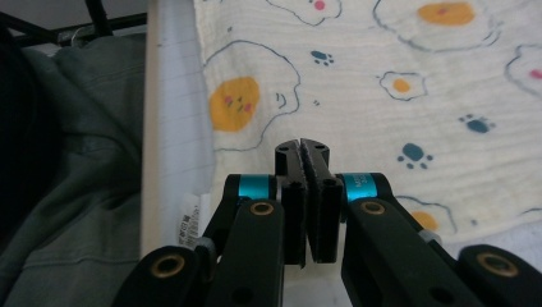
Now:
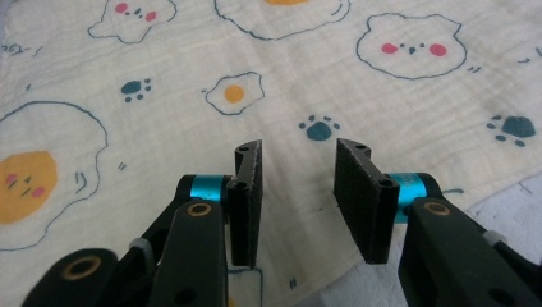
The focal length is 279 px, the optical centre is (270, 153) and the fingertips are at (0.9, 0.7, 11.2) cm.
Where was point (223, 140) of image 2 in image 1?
[395, 114]
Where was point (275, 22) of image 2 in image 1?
[432, 37]
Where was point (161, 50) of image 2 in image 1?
[338, 39]
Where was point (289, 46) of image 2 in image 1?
[445, 59]
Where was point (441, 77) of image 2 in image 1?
out of view
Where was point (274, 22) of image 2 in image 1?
[431, 37]
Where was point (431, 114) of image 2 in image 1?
out of view
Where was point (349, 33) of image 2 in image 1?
[499, 57]
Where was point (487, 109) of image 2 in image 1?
out of view
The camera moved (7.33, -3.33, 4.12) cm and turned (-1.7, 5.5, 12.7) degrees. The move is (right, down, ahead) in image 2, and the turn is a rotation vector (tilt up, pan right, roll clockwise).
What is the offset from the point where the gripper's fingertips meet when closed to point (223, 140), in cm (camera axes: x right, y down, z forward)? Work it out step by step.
In image 1: (395, 114)
Lens distortion: small
With the camera's turn undone = (395, 114) rotated by (1.7, -5.5, -12.7) degrees = (353, 84)
Shift in x = 353 - 223 = 130 px
Pixels from centre = 353 - 270 = 83 px
Depth = (focal length * move right - pixels from centre * move ahead) / shift = (279 * 7.33 - 83 * 4.12) / 130 = (2045.07 - 341.96) / 130 = 1703.11 / 130 = 13.1 cm
Right of the camera = (x - centre x) * depth / focal length = (223 - 270) * 13.1 / 279 = -2.2 cm
Down from the camera = (y - centre y) * depth / focal length = (140 - 153) * 13.1 / 279 = -0.6 cm
From the fingertips = (right, down, depth) - fingertips = (-2.2, -0.6, 13.1) - (0.9, 0.7, 11.2) = (-3.1, -1.3, 1.9) cm
Would the fingertips close on that exact spot? no
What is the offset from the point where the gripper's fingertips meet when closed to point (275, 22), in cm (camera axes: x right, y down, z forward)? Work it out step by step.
In image 1: (432, 37)
Lens distortion: small
With the camera's turn undone = (432, 37) rotated by (1.7, -5.5, -12.7) degrees = (371, 4)
Shift in x = 371 - 275 = 96 px
Pixels from centre = 371 - 270 = 101 px
Depth = (focal length * move right - pixels from centre * move ahead) / shift = (279 * 7.33 - 101 * 4.12) / 96 = (2045.07 - 416.12) / 96 = 1628.95 / 96 = 17.0 cm
Right of the camera = (x - centre x) * depth / focal length = (275 - 270) * 17.0 / 279 = 0.3 cm
Down from the camera = (y - centre y) * depth / focal length = (22 - 153) * 17.0 / 279 = -8.0 cm
From the fingertips = (right, down, depth) - fingertips = (0.3, -8.0, 17.0) - (0.9, 0.7, 11.2) = (-0.6, -8.7, 5.8) cm
Would the fingertips close on that exact spot? no
